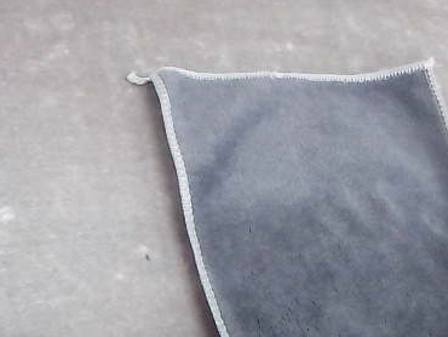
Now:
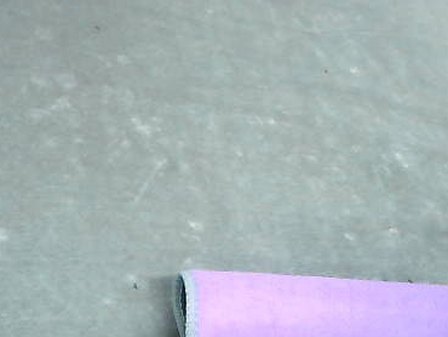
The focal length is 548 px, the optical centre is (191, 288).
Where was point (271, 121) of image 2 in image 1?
[290, 46]
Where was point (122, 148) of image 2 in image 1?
[127, 98]
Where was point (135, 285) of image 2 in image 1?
[147, 256]
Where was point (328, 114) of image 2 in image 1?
[354, 31]
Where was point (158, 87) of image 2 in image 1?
[163, 18]
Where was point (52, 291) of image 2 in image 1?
[64, 270]
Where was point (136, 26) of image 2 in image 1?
out of view
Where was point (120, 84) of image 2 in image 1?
[122, 18]
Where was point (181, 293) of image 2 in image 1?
[194, 262]
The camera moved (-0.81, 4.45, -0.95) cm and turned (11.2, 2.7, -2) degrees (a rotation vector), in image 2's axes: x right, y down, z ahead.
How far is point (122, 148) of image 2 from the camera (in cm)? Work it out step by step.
Same point in image 1: (127, 98)
Lens distortion: small
With the camera's turn undone = (127, 98) rotated by (-11.2, -2.7, 2) degrees = (109, 209)
Shift in y = 209 − 148 = 61 px
Pixels from centre = 209 − 288 = -79 px
Depth = (focal length × move down − pixels from centre × move ahead) ÷ shift = (548 × 4.45 − (-79) × (-0.95)) ÷ 61 = (2438.6 − 75.05) ÷ 61 = 2363.55 ÷ 61 = 38.7 cm
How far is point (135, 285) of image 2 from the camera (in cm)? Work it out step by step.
Same point in image 1: (147, 256)
Lens distortion: small
With the camera's turn undone = (147, 256) rotated by (-11.2, -2.7, 2) degrees = (120, 362)
Shift in y = 362 − 285 = 77 px
Pixels from centre = 362 − 288 = 74 px
Depth = (focal length × move down − pixels from centre × move ahead) ÷ shift = (548 × 4.45 − 74 × (-0.95)) ÷ 77 = (2438.6 − (-70.3)) ÷ 77 = 2508.9 ÷ 77 = 32.6 cm
